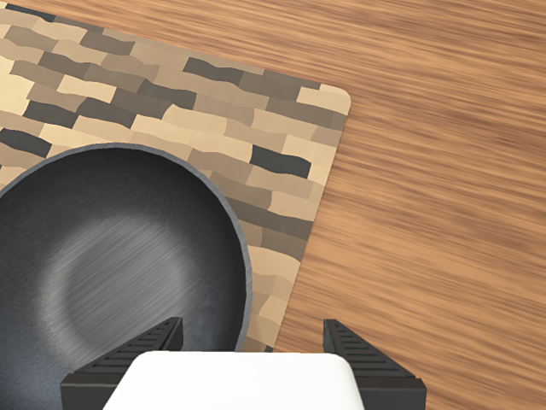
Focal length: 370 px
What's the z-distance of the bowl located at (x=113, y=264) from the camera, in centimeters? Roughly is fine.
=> 21
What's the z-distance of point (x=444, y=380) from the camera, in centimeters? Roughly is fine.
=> 19
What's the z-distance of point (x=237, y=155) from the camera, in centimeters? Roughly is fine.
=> 23
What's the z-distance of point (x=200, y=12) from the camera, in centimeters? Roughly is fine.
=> 26
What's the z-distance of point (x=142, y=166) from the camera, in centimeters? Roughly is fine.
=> 20
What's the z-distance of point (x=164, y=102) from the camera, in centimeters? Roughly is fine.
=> 24
